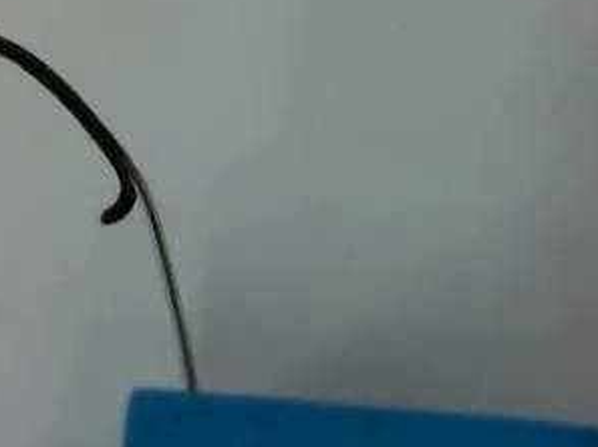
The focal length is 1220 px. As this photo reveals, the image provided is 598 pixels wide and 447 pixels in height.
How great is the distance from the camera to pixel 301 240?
0.169 m

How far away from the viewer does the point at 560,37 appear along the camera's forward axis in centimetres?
17.4

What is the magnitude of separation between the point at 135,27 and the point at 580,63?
2.48 inches

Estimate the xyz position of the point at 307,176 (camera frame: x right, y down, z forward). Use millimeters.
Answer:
(1, -7, 171)

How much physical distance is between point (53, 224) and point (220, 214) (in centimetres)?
2.4

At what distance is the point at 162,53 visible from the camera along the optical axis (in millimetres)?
178

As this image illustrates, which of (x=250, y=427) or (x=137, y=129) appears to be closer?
(x=250, y=427)

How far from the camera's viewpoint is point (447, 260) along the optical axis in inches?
6.57

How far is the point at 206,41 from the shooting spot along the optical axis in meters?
0.178

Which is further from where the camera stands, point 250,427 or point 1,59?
point 1,59

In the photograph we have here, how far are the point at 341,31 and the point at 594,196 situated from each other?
0.042m

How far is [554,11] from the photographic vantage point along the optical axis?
0.573 ft

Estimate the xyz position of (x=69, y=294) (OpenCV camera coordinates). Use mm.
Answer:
(-32, 10, 170)

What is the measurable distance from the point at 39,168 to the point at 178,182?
0.020 meters

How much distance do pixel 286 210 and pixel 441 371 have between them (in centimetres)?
3.1

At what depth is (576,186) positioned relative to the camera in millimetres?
168

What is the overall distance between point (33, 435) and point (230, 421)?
6.6cm

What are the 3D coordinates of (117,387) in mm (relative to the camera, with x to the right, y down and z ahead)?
(-25, 22, 166)

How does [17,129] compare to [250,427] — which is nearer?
[250,427]

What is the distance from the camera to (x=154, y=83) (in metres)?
0.177

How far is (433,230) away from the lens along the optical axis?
0.168 metres
